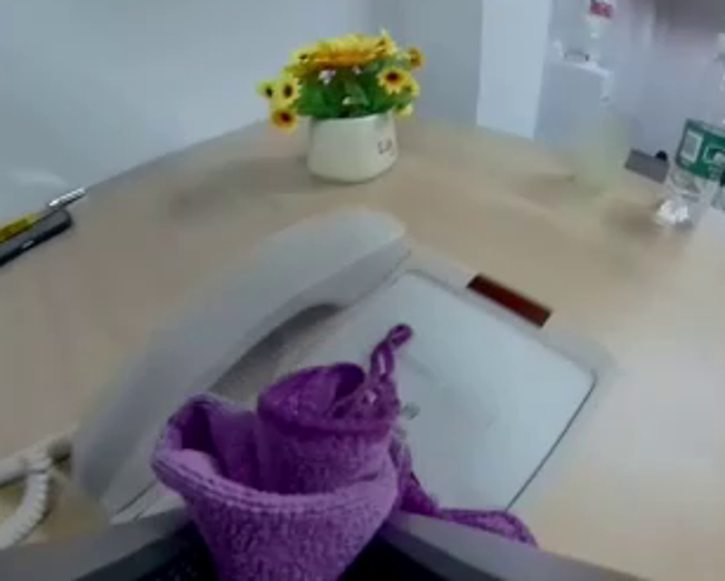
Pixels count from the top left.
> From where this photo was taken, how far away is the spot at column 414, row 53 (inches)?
Close to 18.5 inches.
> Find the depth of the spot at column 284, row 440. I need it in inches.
3.0 inches or so.
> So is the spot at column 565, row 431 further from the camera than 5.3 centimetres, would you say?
yes
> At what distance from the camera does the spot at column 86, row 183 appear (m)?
It's roughly 0.542 metres from the lens.
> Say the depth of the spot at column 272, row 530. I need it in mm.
About 60 millimetres from the camera.
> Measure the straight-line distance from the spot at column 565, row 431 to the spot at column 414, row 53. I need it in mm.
That's roughly 520 millimetres.
